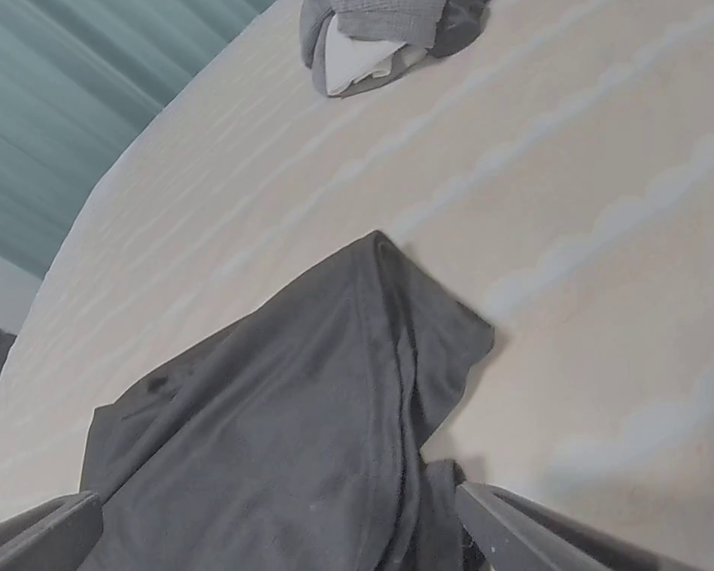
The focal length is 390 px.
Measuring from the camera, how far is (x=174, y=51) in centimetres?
131.7

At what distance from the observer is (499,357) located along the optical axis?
15.9cm

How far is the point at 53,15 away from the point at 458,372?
1868 mm

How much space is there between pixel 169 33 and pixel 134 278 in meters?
1.337

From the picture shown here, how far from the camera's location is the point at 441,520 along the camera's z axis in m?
0.128

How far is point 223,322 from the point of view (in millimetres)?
282

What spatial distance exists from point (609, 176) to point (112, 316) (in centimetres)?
51.6

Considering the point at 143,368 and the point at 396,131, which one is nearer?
the point at 396,131

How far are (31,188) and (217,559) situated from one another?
2301mm

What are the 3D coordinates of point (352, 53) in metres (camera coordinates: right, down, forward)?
(0.003, -0.199, 0.312)

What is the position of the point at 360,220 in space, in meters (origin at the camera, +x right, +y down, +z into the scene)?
(0.003, -0.042, 0.251)

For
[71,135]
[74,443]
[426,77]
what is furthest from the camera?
[71,135]

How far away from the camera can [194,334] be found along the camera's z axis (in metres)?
0.297

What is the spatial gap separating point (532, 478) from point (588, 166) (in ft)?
0.461

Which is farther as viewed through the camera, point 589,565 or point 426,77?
point 426,77

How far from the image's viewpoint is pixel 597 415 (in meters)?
0.126

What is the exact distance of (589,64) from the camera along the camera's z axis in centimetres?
20.5

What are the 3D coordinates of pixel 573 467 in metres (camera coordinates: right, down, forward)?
(0.076, 0.060, 0.122)

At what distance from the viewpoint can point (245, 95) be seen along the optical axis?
1.901 feet

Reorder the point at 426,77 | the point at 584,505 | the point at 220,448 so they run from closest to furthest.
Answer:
1. the point at 584,505
2. the point at 220,448
3. the point at 426,77

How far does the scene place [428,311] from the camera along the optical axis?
175mm

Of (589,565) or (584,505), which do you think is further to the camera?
(584,505)

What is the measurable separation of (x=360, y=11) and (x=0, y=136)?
82.62 inches
